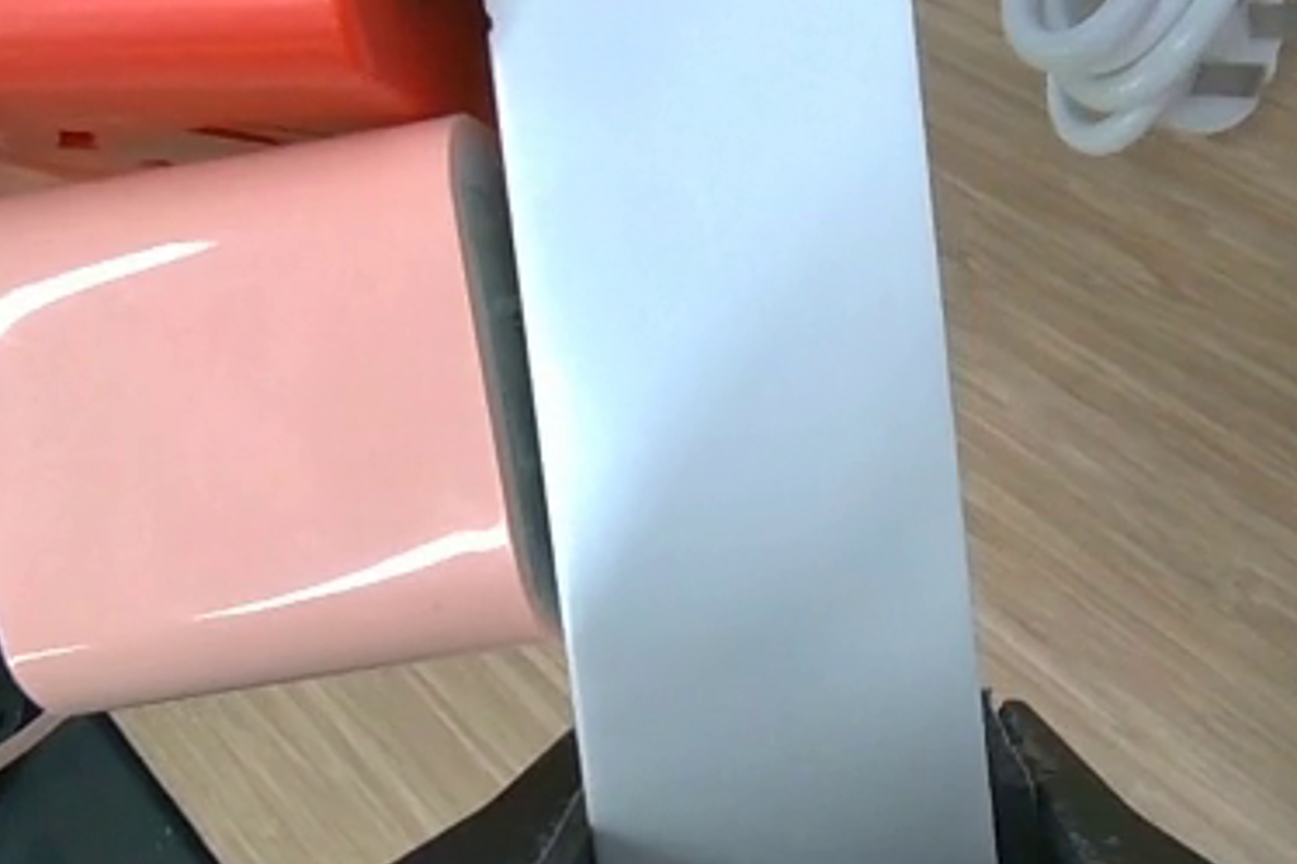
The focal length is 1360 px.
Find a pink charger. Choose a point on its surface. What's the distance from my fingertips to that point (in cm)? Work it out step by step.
Where the fingertips would meet: pixel (825, 735), depth ≈ 14.9 cm
Pink charger: pixel (241, 379), depth ≈ 10.0 cm
Ahead = object depth - fingertip depth = 10.0 - 14.9 = -4.9 cm
Right of the fingertips ≈ -4.2 cm
Down from the fingertips ≈ -3.2 cm
Straight-line distance = sqrt(ahead^2 + right^2 + down^2) = sqrt((-4.9)^2 + (-4.2)^2 + (-3.2)^2) = 7.2 cm
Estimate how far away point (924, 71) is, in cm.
34.3
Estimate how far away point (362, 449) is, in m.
0.100
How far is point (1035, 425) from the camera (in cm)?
31.6
